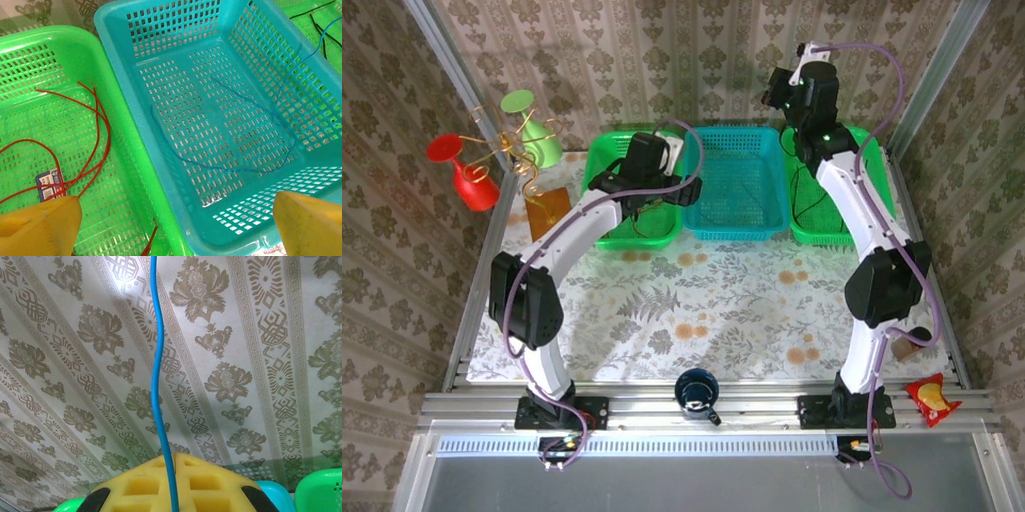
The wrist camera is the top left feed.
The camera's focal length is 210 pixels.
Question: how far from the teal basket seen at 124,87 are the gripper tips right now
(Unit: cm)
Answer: 17.7 cm

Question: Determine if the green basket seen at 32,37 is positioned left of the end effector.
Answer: Yes

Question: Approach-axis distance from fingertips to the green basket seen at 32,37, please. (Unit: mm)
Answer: 229 mm

